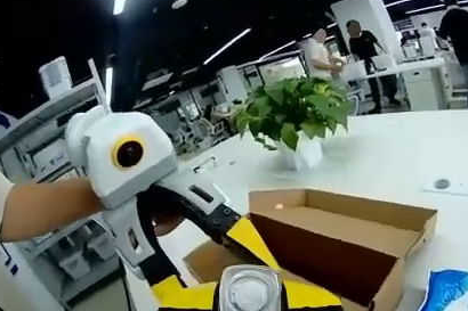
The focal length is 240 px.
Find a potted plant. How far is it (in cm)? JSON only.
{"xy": [289, 114], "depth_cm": 66.6}
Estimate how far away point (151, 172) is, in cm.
18.6
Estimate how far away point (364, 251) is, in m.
0.248
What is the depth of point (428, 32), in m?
3.379
